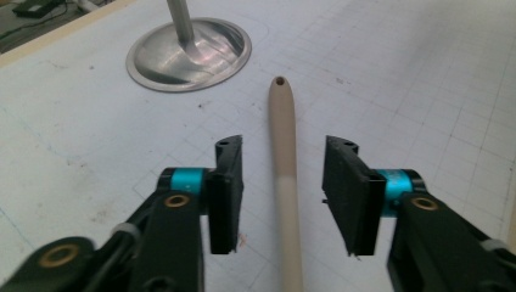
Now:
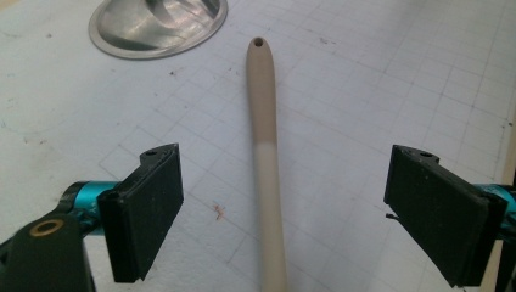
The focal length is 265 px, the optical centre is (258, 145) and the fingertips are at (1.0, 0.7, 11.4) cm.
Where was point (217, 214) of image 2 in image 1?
[240, 241]
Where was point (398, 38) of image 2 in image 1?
[409, 80]
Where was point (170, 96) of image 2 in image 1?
[198, 128]
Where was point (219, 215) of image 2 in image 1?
[242, 242]
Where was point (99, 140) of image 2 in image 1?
[133, 166]
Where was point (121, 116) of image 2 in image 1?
[153, 144]
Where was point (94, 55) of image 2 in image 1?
[130, 86]
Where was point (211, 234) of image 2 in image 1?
[234, 259]
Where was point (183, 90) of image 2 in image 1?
[210, 122]
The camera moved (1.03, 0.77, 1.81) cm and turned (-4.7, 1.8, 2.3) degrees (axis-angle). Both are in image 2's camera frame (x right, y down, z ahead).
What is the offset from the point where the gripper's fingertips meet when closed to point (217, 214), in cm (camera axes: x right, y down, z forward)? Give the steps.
In image 1: (240, 241)
Lens distortion: small
With the camera's turn undone = (240, 241) rotated by (4.7, -1.8, -2.3) degrees = (236, 218)
Disparity in x = 236 - 217 = 19 px
Pixels from centre = 236 - 258 = -22 px
Depth = (focal length * move right - pixels from centre * move ahead) / disparity = (265 * 1.03 - (-22) * 1.81) / 19 = (272.95 - (-39.82)) / 19 = 312.77 / 19 = 16.5 cm
Right of the camera = (x - centre x) * depth / focal length = (217 - 258) * 16.5 / 265 = -2.6 cm
Down from the camera = (y - centre y) * depth / focal length = (214 - 145) * 16.5 / 265 = 4.3 cm
Offset = (right, down, depth) - fingertips = (-2.6, 4.3, 16.5) - (1.0, 0.7, 11.4) = (-3.6, 3.6, 5.1) cm
Would closing now pinch that exact spot? no
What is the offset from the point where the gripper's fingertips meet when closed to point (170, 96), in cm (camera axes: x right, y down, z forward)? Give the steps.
In image 1: (198, 128)
Lens distortion: small
With the camera's turn undone = (198, 128) rotated by (4.7, -1.8, -2.3) degrees = (188, 108)
Disparity in x = 188 - 170 = 18 px
Pixels from centre = 188 - 258 = -70 px
Depth = (focal length * move right - pixels from centre * move ahead) / disparity = (265 * 1.03 - (-70) * 1.81) / 18 = (272.95 - (-126.7)) / 18 = 399.65 / 18 = 22.2 cm
Right of the camera = (x - centre x) * depth / focal length = (170 - 258) * 22.2 / 265 = -7.4 cm
Down from the camera = (y - centre y) * depth / focal length = (96 - 145) * 22.2 / 265 = -4.1 cm
Offset = (right, down, depth) - fingertips = (-7.4, -4.1, 22.2) - (1.0, 0.7, 11.4) = (-8.4, -4.8, 10.8) cm
Would closing now pinch that exact spot? no
